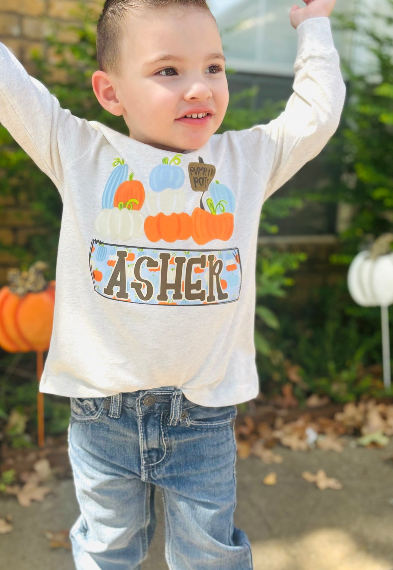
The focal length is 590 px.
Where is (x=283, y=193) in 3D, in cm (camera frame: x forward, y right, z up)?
(440, 65, 68)

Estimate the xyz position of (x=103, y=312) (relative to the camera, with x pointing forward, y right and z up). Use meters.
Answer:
(1.38, -0.22, -0.07)

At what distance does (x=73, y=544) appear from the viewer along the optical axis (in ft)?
5.23

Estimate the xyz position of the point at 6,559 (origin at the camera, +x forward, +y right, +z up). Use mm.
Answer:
(2112, -686, -990)

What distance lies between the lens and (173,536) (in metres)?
1.49

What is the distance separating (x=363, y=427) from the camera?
3150mm

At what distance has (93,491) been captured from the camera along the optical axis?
4.78 ft

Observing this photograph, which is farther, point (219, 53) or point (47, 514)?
point (47, 514)

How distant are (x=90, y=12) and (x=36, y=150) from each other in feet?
7.38

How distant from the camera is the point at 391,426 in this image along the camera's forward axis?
10.5 ft

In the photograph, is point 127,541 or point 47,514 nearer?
point 127,541

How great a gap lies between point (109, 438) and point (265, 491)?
1.39m

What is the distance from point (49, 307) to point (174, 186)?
1.36 metres

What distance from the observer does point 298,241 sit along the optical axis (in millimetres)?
4574

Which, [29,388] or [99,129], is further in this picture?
[29,388]

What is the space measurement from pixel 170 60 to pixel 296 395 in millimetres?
2554

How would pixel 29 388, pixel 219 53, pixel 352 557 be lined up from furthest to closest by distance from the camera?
pixel 29 388 > pixel 352 557 > pixel 219 53

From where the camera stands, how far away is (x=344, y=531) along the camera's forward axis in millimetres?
2380

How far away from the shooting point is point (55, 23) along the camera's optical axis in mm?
3498

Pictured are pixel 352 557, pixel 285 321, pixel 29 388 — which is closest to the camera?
pixel 352 557

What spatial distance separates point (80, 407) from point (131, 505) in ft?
0.91

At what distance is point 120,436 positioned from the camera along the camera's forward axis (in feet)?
4.66

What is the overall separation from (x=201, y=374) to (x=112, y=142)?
59cm
